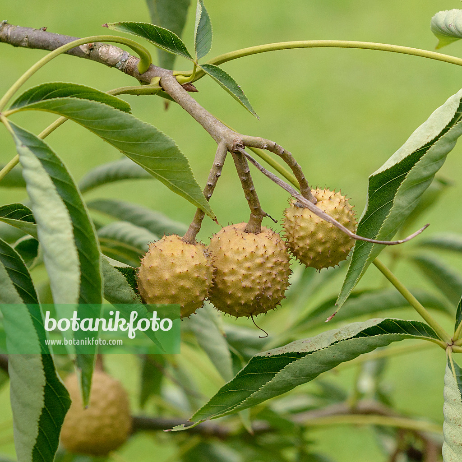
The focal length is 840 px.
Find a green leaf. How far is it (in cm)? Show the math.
Position in the image: (62, 231)
Edges: (36, 136), (87, 402)
Apparent size = √((87 − 36)² + (402 − 136)²) = 271 px
Actual size ≈ 10.2 cm
Distance from the camera = focal length × actual size / apparent size = 840 × 10.2 / 271 = 31.6 cm
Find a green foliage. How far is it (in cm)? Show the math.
Position in the image: (306, 363)
Edges: (191, 418), (422, 322)
Apparent size = √((422 − 191)² + (418 − 322)²) = 250 px
Actual size ≈ 10.9 cm
Distance from the camera = focal length × actual size / apparent size = 840 × 10.9 / 250 = 36.6 cm
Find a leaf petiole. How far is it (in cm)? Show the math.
Position in the image: (414, 303)
Edges: (375, 259), (450, 343)
Apparent size = √((450 − 375)² + (343 − 259)²) = 113 px
Actual size ≈ 5.2 cm
Distance from the camera = focal length × actual size / apparent size = 840 × 5.2 / 113 = 38.7 cm
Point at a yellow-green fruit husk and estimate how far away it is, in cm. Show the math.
Position in the image: (248, 270)
Edges: (246, 224), (248, 316)
Apparent size = √((248 − 246)² + (316 − 224)²) = 92 px
Actual size ≈ 4.2 cm
Distance from the camera = focal length × actual size / apparent size = 840 × 4.2 / 92 = 38.3 cm
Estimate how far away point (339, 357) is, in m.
0.359
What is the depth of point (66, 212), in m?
0.311
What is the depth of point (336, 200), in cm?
38.5
